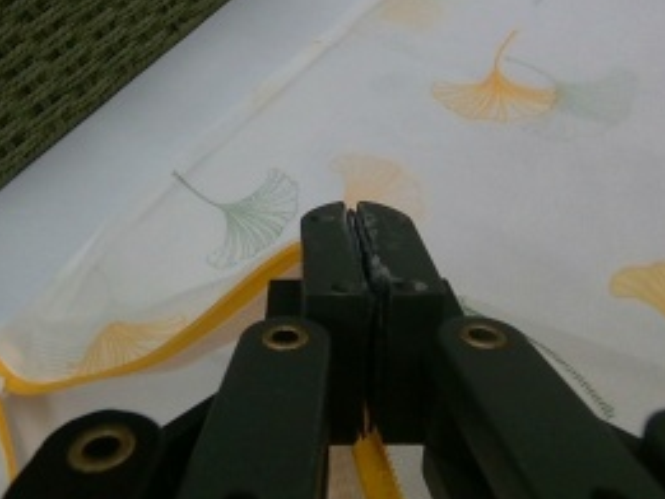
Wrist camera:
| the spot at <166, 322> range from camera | 22.7 cm |
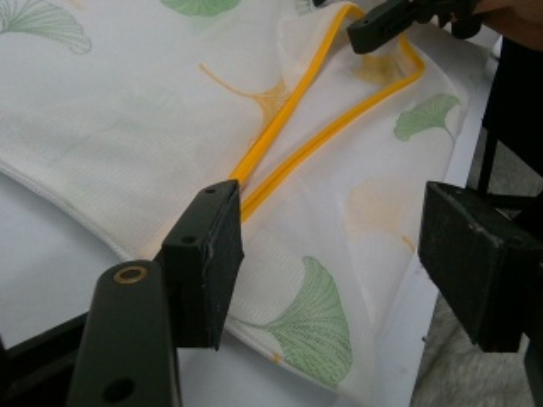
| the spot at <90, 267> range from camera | 13.2 cm |
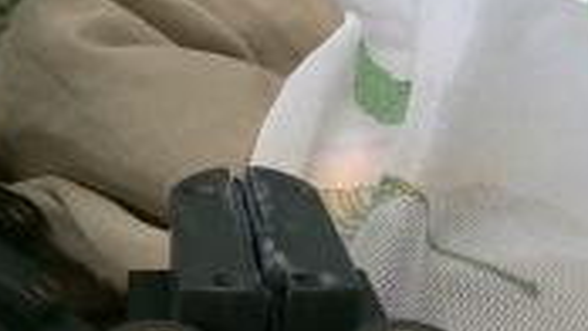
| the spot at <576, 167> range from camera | 24.0 cm |
